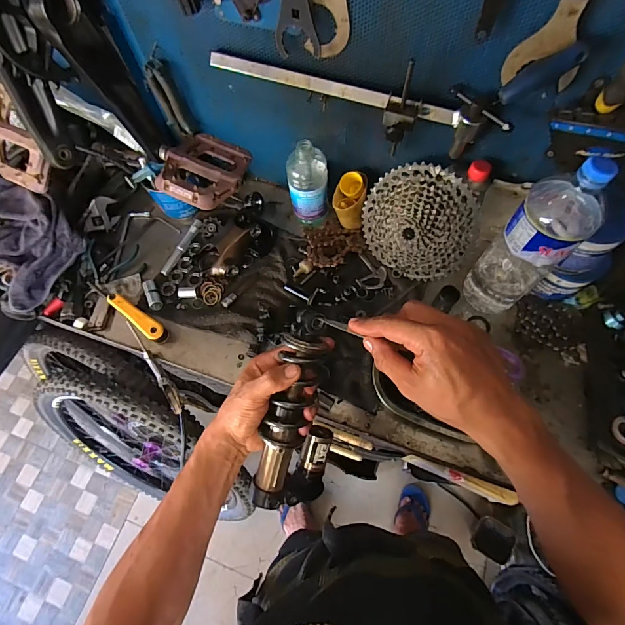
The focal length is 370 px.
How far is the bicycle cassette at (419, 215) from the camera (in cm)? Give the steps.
Edges: (421, 162), (420, 281)
Physical span across the view ≈ 19.9 cm
Span in pixels = √((421 − 420)² + (281 − 162)²) = 119 px
Depth = focal length × physical span / span in pixels = 370 × 19.9 / 119 = 61.9 cm
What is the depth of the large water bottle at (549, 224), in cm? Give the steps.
Edges: (464, 298), (615, 162)
Physical span across the view ≈ 29.2 cm
Span in pixels = √((615 − 464)² + (298 − 162)²) = 203 px
Depth = focal length × physical span / span in pixels = 370 × 29.2 / 203 = 53.2 cm
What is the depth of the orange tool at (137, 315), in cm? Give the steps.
Edges: (107, 297), (167, 338)
Physical span across the view ≈ 13.1 cm
Span in pixels = √((167 − 107)² + (338 − 297)²) = 73 px
Depth = focal length × physical span / span in pixels = 370 × 13.1 / 73 = 66.4 cm
